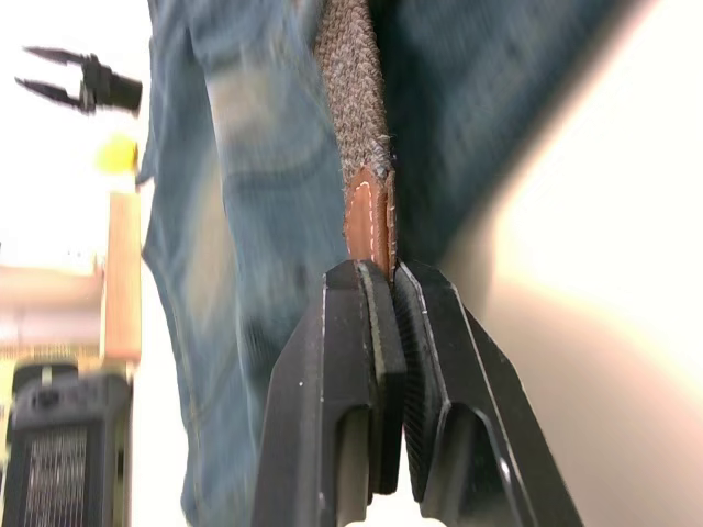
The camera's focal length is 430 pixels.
<question>Camera distance of the belt (cm)? Reply in plain English. Not visible? Then just say 'N/A'.</question>
<answer>I'd say 9.8 cm.</answer>
